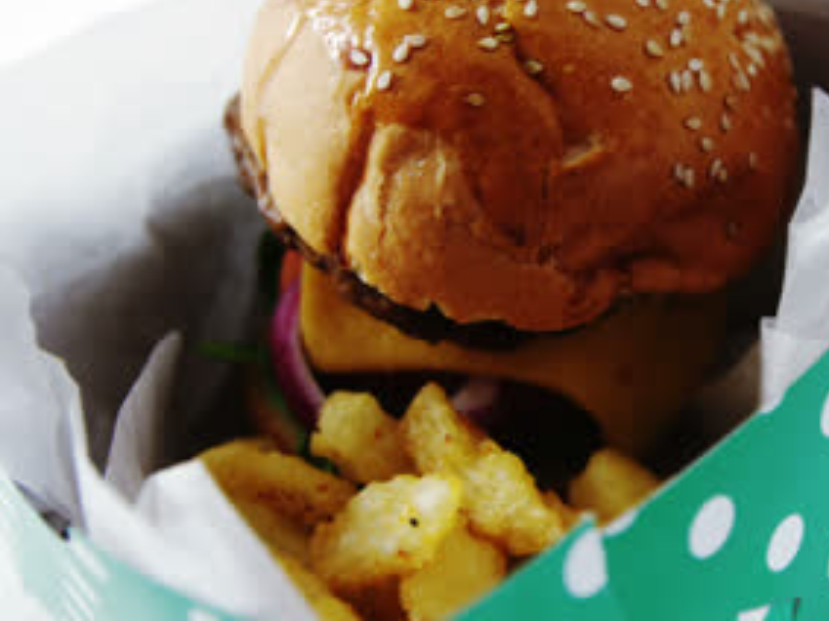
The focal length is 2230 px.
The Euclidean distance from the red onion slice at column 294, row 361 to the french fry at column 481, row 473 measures 3.3 in.
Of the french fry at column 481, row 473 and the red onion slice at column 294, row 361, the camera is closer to the french fry.
